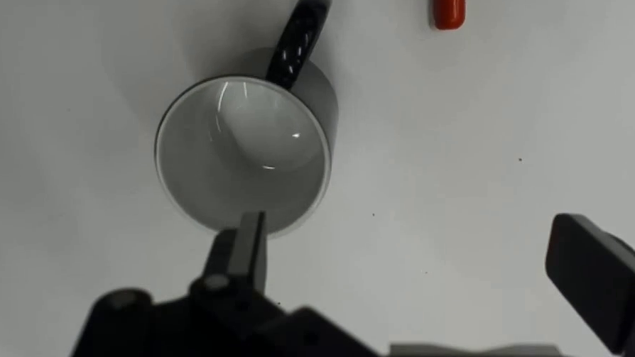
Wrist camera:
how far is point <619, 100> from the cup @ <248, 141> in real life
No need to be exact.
The cup @ <248, 141> and point <619, 100> are 23 centimeters apart.
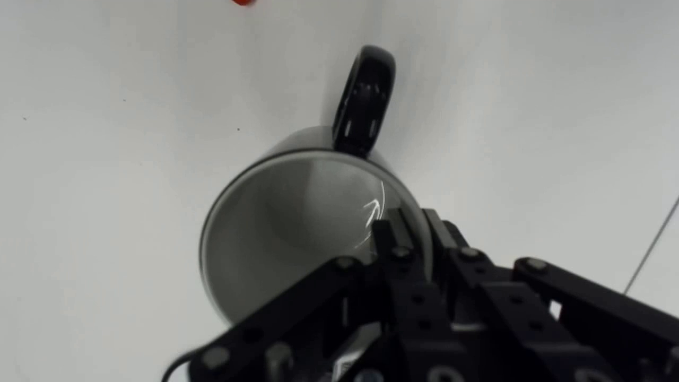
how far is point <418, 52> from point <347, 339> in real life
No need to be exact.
Point <347, 339> and point <418, 52> are 22 centimeters apart.
